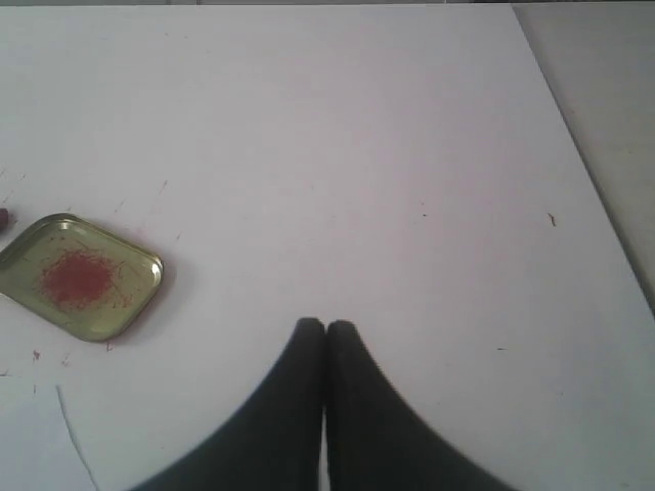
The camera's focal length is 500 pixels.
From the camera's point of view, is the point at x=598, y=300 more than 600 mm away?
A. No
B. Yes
A.
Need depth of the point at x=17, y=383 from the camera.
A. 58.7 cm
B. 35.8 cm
B.
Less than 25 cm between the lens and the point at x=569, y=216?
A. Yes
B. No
B.
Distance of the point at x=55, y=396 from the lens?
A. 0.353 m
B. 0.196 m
A.
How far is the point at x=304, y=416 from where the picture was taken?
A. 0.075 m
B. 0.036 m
A.
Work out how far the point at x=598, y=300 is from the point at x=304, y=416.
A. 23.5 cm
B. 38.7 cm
B.
